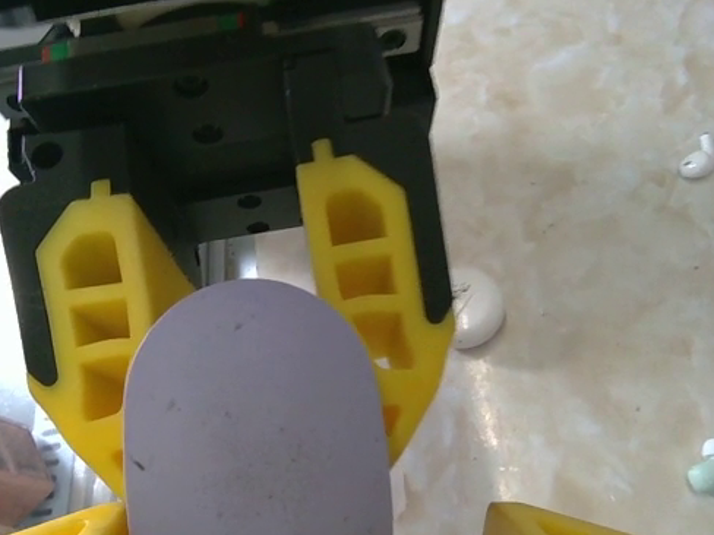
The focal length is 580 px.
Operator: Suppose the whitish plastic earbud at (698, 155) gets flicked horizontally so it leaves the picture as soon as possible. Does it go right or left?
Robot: right
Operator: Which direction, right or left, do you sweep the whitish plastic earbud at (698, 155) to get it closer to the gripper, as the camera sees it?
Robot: left
